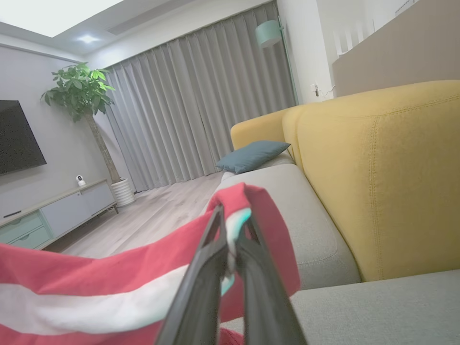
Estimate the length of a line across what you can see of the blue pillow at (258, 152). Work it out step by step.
Physical span: about 47.0 cm
Endpoints: (224, 169), (281, 142)
Apparent span = sqrt((281 - 224)^2 + (169 - 142)^2) = 63 px
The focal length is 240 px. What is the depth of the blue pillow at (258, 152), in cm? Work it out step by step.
Distance = focal length * physical span / apparent span = 240 * 47.0 / 63 = 179.0 cm
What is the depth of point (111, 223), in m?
2.765
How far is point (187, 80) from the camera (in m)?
3.517
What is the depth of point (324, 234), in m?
0.679
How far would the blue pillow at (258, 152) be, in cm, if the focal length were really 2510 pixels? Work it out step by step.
Distance = focal length * physical span / apparent span = 2510 * 47.0 / 63 = 1872.5 cm
